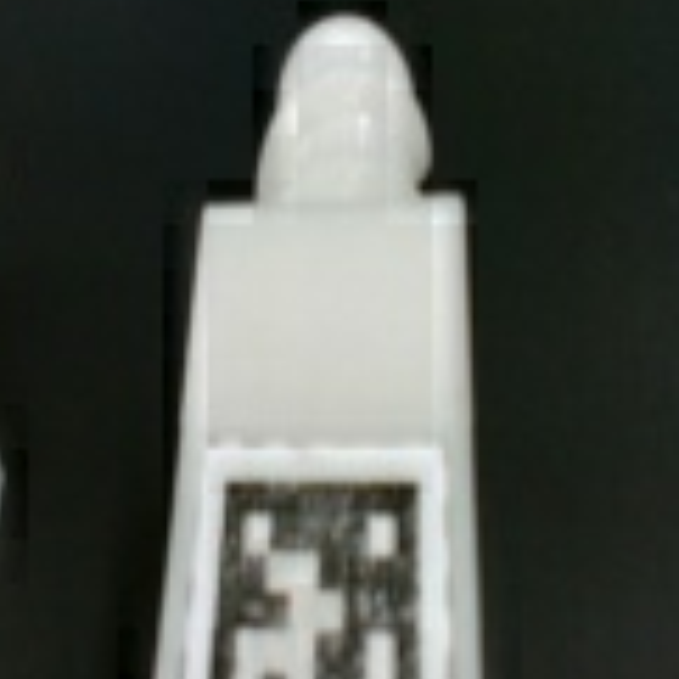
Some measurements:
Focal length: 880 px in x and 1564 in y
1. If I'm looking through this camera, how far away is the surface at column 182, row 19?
0.159m
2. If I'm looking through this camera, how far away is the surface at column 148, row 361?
0.131m
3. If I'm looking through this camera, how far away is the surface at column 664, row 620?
0.111m
